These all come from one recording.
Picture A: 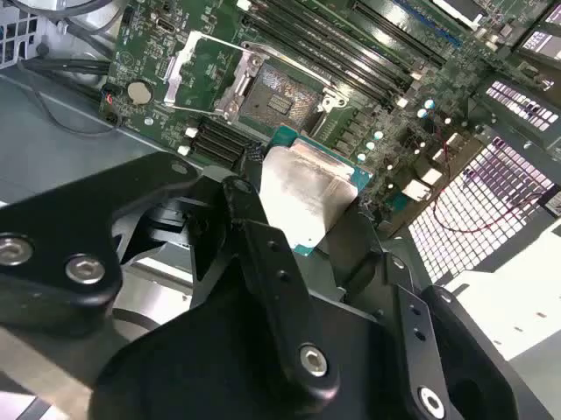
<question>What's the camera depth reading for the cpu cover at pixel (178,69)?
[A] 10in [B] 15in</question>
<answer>[A] 10in</answer>
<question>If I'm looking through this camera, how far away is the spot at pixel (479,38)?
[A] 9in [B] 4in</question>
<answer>[A] 9in</answer>
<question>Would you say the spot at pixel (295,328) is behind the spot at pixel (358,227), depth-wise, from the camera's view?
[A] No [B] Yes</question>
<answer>[A] No</answer>
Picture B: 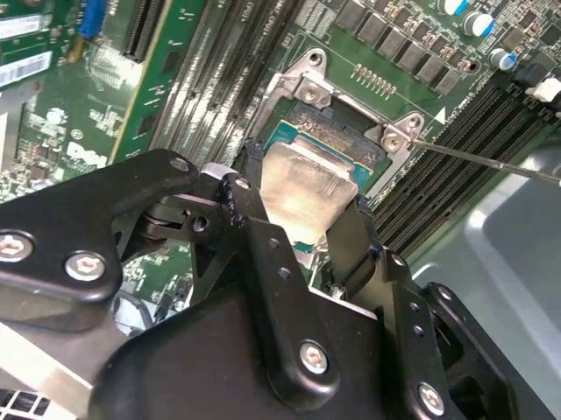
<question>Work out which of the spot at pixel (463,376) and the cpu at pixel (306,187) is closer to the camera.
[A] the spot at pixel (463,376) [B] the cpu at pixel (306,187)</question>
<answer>[A] the spot at pixel (463,376)</answer>
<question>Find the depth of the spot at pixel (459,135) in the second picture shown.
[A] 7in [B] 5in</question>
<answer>[A] 7in</answer>
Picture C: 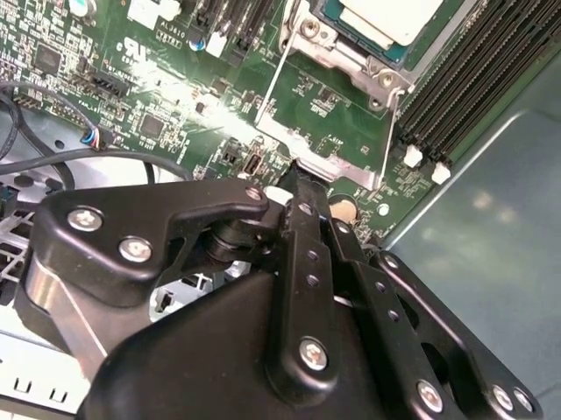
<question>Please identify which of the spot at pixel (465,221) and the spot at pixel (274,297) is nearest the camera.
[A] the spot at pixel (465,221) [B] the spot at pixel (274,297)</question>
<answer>[B] the spot at pixel (274,297)</answer>
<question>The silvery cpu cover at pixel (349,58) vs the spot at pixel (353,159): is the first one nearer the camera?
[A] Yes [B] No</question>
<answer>[A] Yes</answer>
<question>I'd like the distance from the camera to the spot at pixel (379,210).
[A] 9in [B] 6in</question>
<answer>[A] 9in</answer>
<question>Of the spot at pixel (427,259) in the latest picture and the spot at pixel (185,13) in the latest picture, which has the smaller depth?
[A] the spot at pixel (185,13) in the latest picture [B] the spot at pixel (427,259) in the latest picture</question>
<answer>[A] the spot at pixel (185,13) in the latest picture</answer>
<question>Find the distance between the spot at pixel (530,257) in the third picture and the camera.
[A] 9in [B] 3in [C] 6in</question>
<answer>[C] 6in</answer>
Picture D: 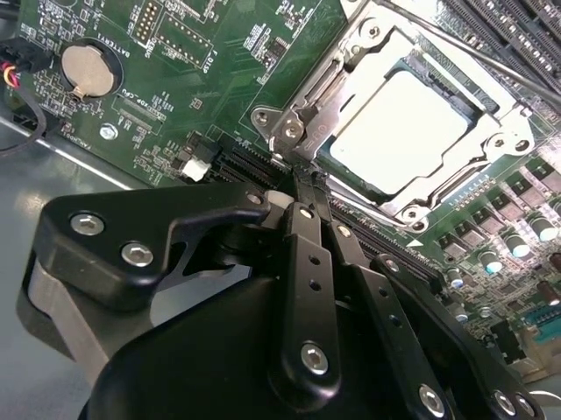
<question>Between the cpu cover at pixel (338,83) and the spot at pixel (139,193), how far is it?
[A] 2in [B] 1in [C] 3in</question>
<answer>[C] 3in</answer>
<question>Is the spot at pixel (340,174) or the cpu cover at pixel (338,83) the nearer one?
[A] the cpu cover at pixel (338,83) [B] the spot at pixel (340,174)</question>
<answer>[A] the cpu cover at pixel (338,83)</answer>
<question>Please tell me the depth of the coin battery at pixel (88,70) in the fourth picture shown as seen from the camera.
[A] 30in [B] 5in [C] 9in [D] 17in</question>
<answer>[B] 5in</answer>
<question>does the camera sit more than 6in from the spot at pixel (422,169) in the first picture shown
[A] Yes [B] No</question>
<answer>[A] Yes</answer>
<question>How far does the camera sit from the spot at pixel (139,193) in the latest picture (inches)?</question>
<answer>3in</answer>
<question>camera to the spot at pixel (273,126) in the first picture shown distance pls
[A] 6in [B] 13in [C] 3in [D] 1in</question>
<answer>[B] 13in</answer>
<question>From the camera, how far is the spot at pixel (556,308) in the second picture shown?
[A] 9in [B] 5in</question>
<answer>[B] 5in</answer>
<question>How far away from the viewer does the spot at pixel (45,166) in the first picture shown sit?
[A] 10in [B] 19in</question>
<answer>[A] 10in</answer>
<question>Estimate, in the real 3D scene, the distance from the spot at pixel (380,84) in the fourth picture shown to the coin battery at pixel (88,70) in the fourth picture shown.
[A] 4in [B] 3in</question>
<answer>[A] 4in</answer>
